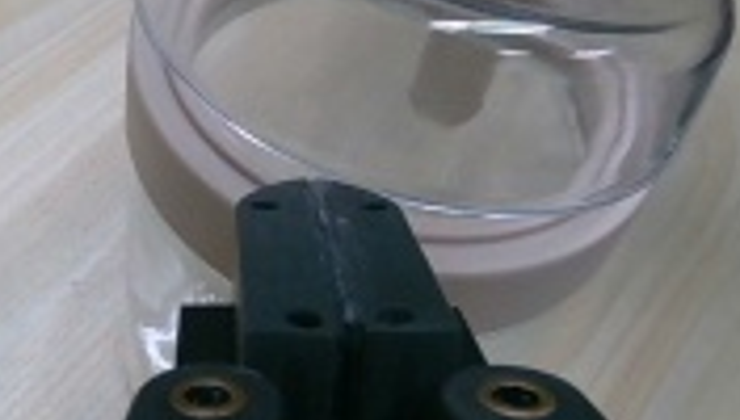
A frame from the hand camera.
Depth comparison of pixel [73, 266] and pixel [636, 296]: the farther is pixel [636, 296].
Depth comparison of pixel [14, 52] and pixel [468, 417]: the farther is pixel [14, 52].
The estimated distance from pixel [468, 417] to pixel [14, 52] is 0.216 m.
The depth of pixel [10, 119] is 0.235 m.
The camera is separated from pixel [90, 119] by 0.240 m.
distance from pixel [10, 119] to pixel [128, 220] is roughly 0.046 m
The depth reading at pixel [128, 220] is 0.223 m.
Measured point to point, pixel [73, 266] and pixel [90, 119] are 0.048 m apart.
